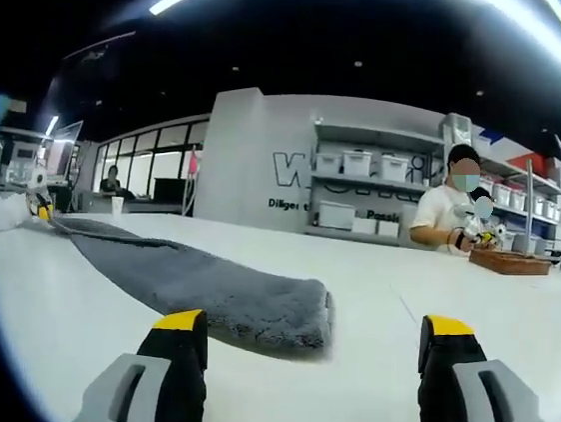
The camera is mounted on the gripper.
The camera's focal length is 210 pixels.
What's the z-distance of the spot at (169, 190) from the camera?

About 12.8 ft

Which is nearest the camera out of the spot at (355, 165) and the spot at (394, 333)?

The spot at (394, 333)

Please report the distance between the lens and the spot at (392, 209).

About 7.9 ft

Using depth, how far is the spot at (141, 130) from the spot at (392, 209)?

About 19.5 ft

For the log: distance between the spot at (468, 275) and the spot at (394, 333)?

About 1.5 ft

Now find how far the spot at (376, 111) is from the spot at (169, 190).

About 13.0 ft

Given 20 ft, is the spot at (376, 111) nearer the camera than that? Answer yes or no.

Yes

